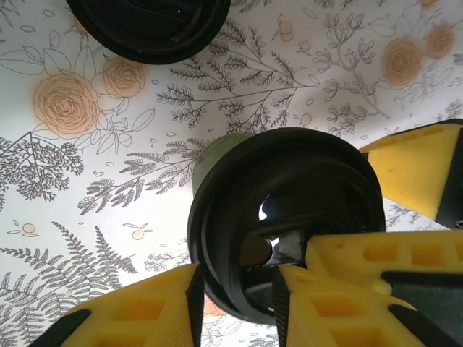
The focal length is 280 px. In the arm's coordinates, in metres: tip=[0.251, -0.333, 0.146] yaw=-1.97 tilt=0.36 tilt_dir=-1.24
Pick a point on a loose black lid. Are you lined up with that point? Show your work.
Loose black lid: pixel (151, 29)
Going straight down, the gripper lands at: (235, 269)
Error right in the image ~ -0.021 m
Error up in the image ~ 0.105 m
Image right, in the arm's axes = (cos(yaw), sin(yaw)) = (cos(-1.97), sin(-1.97)) = (-0.389, -0.921)
Image up, in the arm's axes = (-sin(yaw), cos(yaw)) = (0.921, -0.389)
Move = error right * image right + error up * image up = -0.021 * (-0.389, -0.921) + 0.105 * (0.921, -0.389) = (0.105, -0.022) m
New position = tip + move = (0.251, -0.333) + (0.105, -0.022) = (0.356, -0.355) m
Length of the move = sqrt(0.105**2 + (-0.022)**2) = 0.107 m
Lined up (within 0.02 m)? 0.107 >= 0.02, so no
